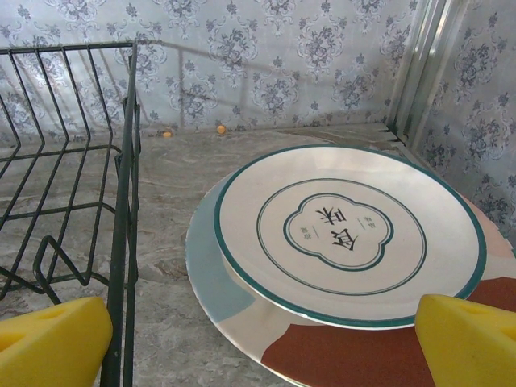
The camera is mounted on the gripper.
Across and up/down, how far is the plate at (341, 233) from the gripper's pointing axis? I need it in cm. 6.5 centimetres right, 6.4 centimetres down
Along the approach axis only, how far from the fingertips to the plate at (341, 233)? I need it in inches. Approx. 5.7 inches
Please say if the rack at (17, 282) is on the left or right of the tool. Left
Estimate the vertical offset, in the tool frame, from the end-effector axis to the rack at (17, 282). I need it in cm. 9.4 centimetres down
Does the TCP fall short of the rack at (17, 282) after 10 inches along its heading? No
